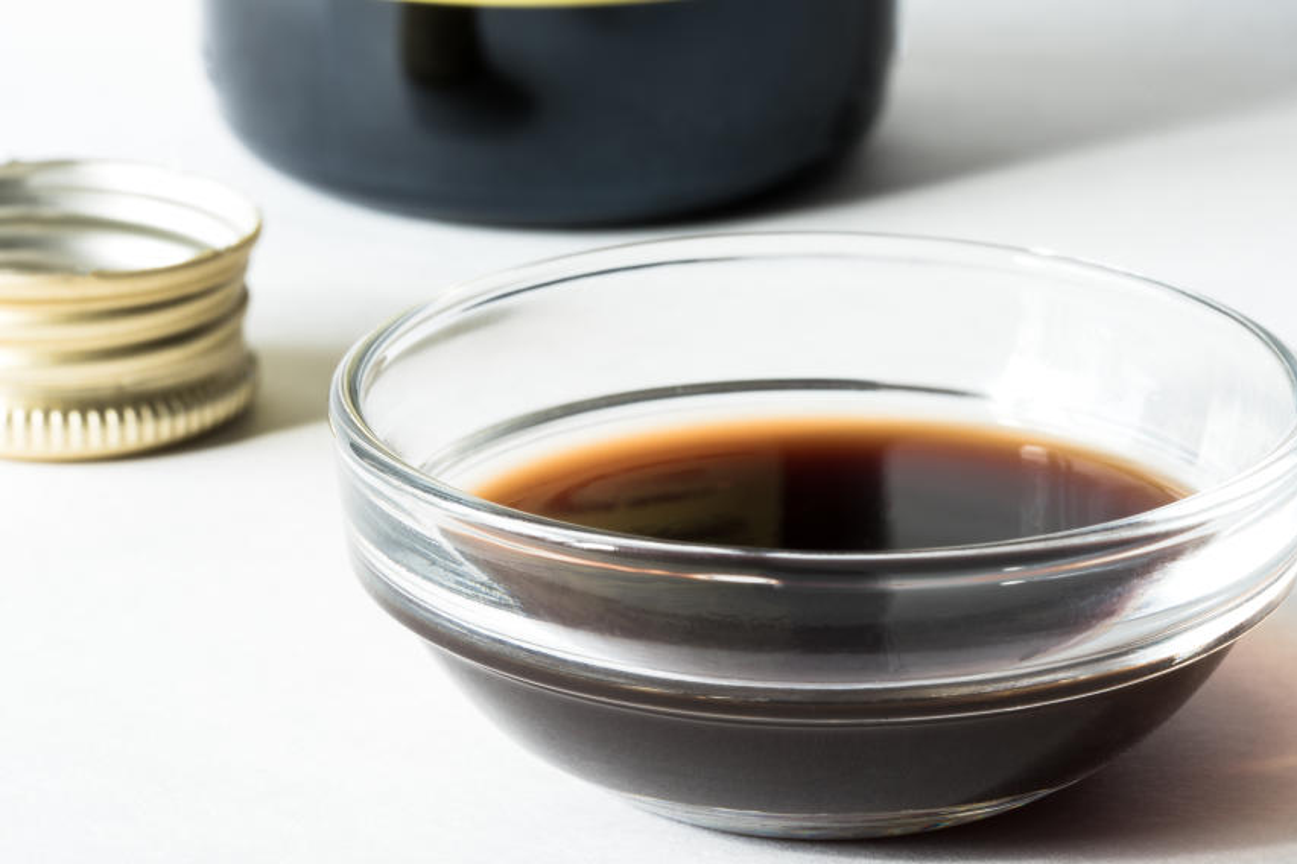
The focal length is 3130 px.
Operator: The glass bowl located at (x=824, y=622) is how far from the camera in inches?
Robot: 8.9 inches.
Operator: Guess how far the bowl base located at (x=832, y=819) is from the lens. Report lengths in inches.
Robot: 9.5 inches.
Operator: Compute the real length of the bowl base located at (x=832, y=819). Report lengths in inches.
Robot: 1.3 inches.
